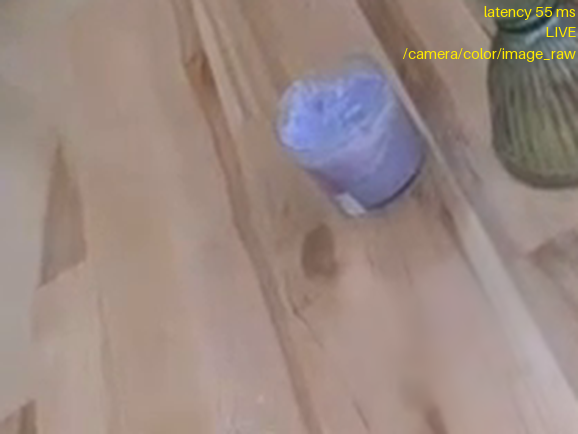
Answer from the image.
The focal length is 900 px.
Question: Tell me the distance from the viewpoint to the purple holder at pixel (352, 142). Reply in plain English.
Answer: Roughly 35.7 centimetres.

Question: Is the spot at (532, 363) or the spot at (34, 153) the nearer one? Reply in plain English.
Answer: The spot at (532, 363) is in front.

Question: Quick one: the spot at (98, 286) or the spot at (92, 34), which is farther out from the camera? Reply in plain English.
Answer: I think the spot at (92, 34).

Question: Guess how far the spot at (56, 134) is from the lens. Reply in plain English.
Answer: It's 57.1 centimetres away.

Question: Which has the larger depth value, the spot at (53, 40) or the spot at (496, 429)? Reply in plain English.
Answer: The spot at (53, 40) is more distant.

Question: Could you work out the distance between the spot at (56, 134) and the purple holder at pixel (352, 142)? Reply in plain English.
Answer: Just about 26.9 centimetres.

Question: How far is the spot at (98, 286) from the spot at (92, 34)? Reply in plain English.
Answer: Roughly 22.5 centimetres in a straight line.

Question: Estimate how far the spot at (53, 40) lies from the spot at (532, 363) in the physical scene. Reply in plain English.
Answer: Just about 45.6 centimetres.

